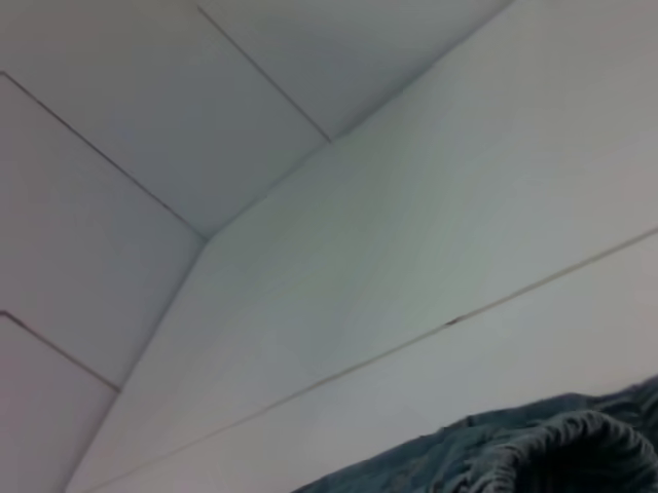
- i need the depth for point (242, 169)
Use cm.
- 101 centimetres
- Can you tell how far point (512, 38) is from the camera? Use cm.
- 71 centimetres
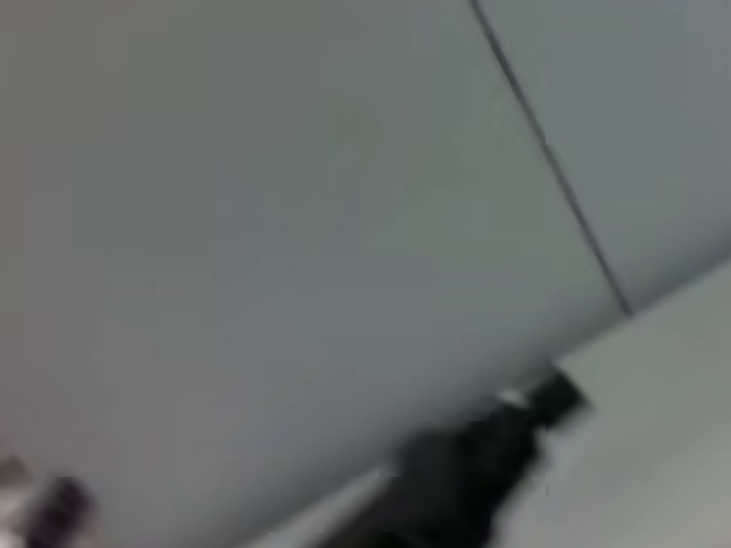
- i need the depth for point (38, 378)
Use cm.
- 69 centimetres
- Can you tell how far point (678, 538) is from the camera? Use cm.
- 52 centimetres
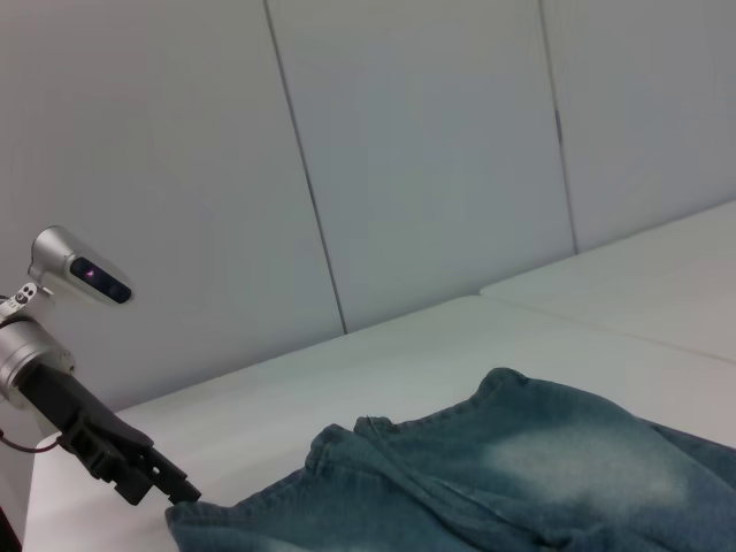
- i need the depth for point (22, 485)
Use cm.
- 146 centimetres
- Can you tell how far point (489, 104) is from the camera? Use cm.
- 98 centimetres
